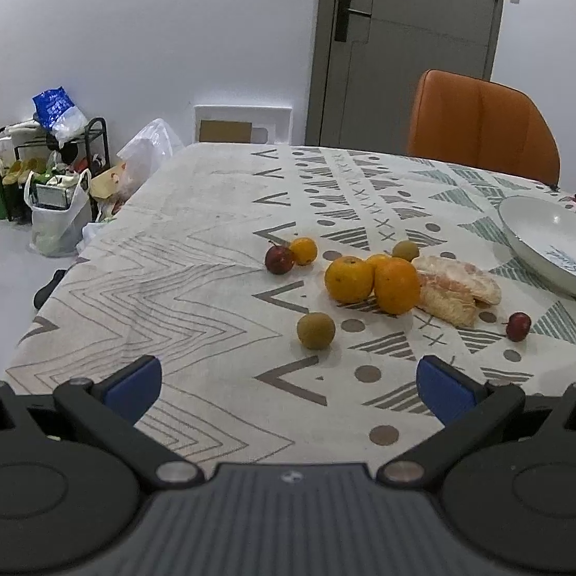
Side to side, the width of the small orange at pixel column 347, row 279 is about 3.7cm.
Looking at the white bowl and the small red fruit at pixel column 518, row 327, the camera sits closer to the small red fruit.
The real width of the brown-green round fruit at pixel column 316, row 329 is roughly 2.6cm.
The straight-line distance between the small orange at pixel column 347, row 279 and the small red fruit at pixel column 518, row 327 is 14.8cm.
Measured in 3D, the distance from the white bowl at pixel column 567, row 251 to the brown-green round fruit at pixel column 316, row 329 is 38.2cm.
